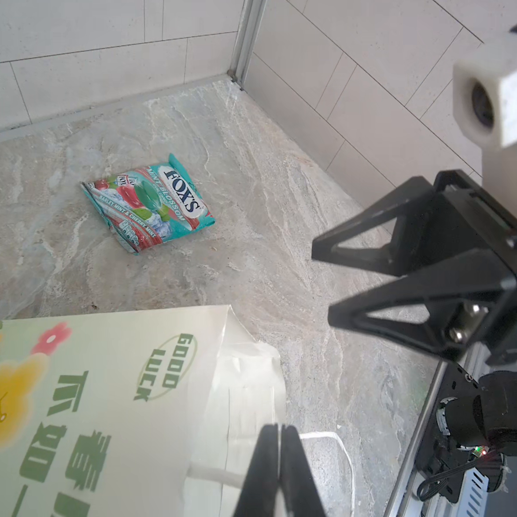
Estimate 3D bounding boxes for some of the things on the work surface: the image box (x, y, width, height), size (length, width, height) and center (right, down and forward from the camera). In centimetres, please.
1. teal candy bag: [81, 154, 134, 100], [13.8, 12.2, 3.8], [-15.5, -7.1, 45.1] cm

